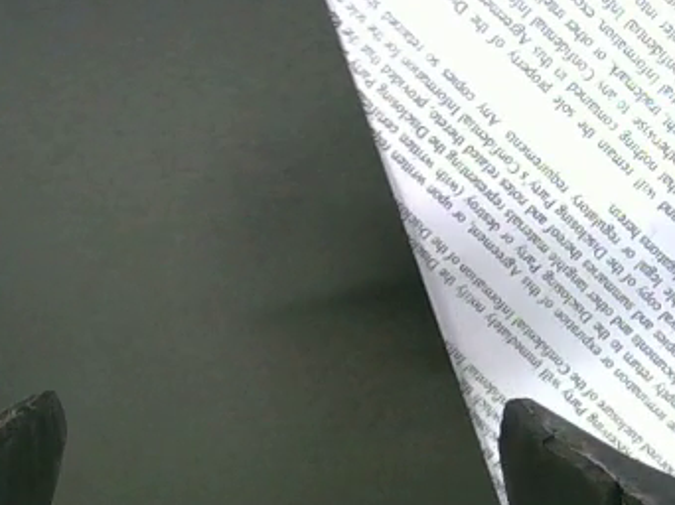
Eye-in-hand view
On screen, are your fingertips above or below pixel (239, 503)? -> The fingertips appear above pixel (239, 503) in the photo.
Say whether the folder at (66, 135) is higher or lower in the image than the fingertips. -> The folder at (66, 135) is higher in the image.
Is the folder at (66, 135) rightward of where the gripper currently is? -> no
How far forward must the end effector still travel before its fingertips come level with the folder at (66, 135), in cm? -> 8.8 cm ahead.
